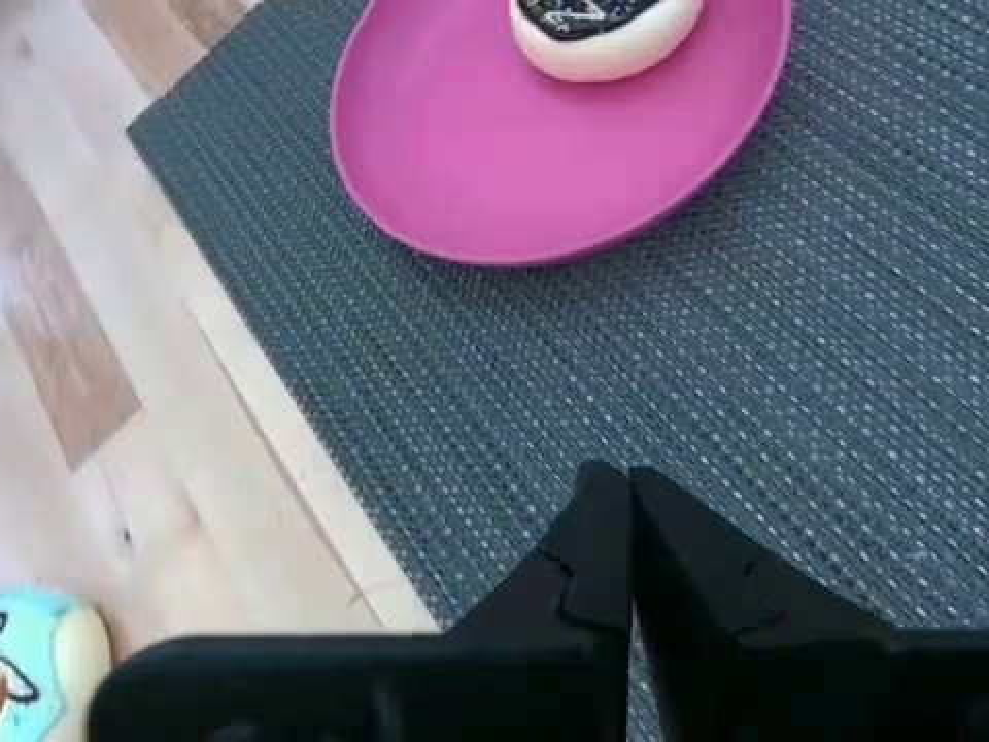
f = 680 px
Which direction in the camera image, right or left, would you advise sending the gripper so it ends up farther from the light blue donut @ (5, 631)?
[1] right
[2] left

1

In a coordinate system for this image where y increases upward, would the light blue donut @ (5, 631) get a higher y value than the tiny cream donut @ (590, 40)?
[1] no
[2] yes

1

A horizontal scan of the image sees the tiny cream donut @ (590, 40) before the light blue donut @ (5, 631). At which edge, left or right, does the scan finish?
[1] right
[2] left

2

